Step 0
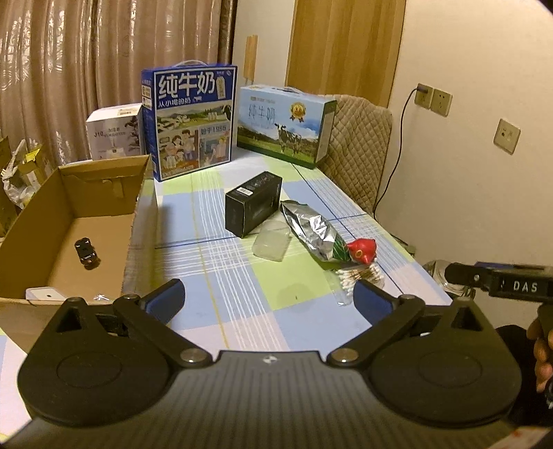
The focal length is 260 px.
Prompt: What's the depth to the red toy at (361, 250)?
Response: The camera depth at the red toy at (361, 250) is 408 millimetres.

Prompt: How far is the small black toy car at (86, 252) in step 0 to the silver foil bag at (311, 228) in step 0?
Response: The straight-line distance between the small black toy car at (86, 252) in step 0 and the silver foil bag at (311, 228) in step 0 is 409 millimetres.

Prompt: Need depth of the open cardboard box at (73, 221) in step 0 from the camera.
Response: The z-distance from the camera to the open cardboard box at (73, 221) in step 0 is 443 millimetres.

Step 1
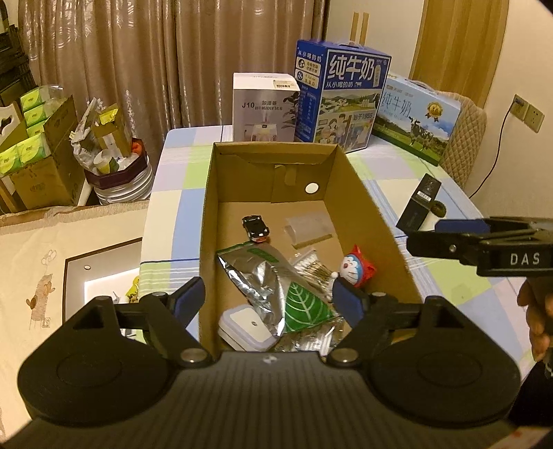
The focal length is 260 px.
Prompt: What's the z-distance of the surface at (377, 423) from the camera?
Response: From the viewpoint of this photo, the surface at (377, 423) is 35 millimetres away.

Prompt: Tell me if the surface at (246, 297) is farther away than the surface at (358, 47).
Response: no

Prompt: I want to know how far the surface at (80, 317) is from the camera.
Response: Judging by eye, the surface at (80, 317) is 68 millimetres from the camera.

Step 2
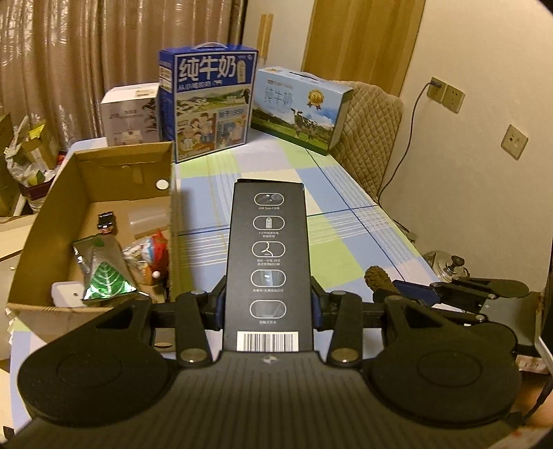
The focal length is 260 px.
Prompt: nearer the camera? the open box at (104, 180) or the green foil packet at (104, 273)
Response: Of the open box at (104, 180) and the green foil packet at (104, 273), nearest the camera position is the green foil packet.

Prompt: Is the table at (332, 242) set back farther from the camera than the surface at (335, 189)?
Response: no

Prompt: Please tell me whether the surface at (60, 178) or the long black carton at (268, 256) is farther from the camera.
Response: Of the surface at (60, 178) and the long black carton at (268, 256), the one sitting further away is the surface at (60, 178).

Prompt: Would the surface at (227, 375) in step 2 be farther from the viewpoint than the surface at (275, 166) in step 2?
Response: no

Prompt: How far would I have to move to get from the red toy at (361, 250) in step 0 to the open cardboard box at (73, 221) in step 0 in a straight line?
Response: From the red toy at (361, 250) in step 0 to the open cardboard box at (73, 221) in step 0 it is 585 millimetres.

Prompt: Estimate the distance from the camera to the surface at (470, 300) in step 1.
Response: The distance from the camera to the surface at (470, 300) in step 1 comes out to 350 millimetres.

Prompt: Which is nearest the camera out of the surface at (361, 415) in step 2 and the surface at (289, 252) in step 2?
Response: Of the surface at (289, 252) in step 2 and the surface at (361, 415) in step 2, the one nearer the lens is the surface at (361, 415) in step 2.

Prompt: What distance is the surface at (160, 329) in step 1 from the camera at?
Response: The camera depth at the surface at (160, 329) in step 1 is 71 millimetres.

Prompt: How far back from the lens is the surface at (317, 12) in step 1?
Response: Relative to the camera, the surface at (317, 12) in step 1 sits at a depth of 1093 millimetres.

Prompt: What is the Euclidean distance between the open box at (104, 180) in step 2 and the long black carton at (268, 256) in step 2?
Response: Measured in 3D, the distance from the open box at (104, 180) in step 2 to the long black carton at (268, 256) in step 2 is 469 millimetres.

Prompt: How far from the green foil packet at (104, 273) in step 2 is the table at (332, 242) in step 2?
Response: The segment joining the table at (332, 242) in step 2 and the green foil packet at (104, 273) in step 2 has a length of 404 millimetres.

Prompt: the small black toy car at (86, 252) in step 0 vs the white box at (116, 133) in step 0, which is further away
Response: Between the small black toy car at (86, 252) in step 0 and the white box at (116, 133) in step 0, the object deeper in the scene is the white box.

